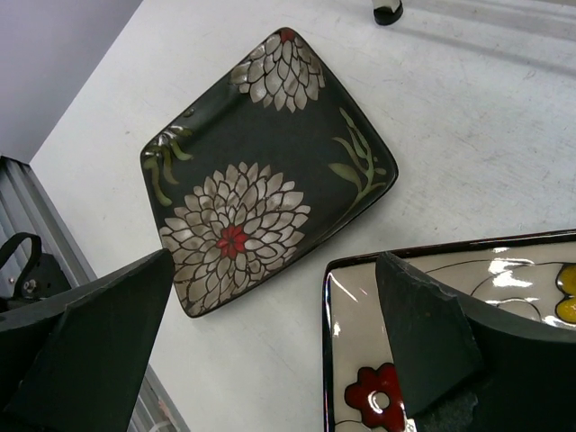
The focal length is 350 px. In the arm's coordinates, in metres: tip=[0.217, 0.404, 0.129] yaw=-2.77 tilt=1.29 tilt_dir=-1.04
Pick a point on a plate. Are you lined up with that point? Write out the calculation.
Plate: at (274, 159)
Where the gripper would land if lowered vertically: (345, 293)
Offset right in the image: about -0.057 m
Offset up in the image: about 0.116 m
Image right, in the arm's axes = (cos(yaw), sin(yaw)) = (cos(-2.77), sin(-2.77)) = (-0.932, -0.363)
Image up, in the arm's axes = (-sin(yaw), cos(yaw)) = (0.363, -0.932)
Move = offset right * image right + offset up * image up = -0.057 * (-0.932, -0.363) + 0.116 * (0.363, -0.932) = (0.095, -0.087) m
Goal = tip + move = (0.217, 0.404) + (0.095, -0.087) = (0.312, 0.317) m
Distance to move = sqrt(0.095^2 + (-0.087)^2) = 0.129 m
Lined up (within 0.02 m)? 0.129 >= 0.02, so no
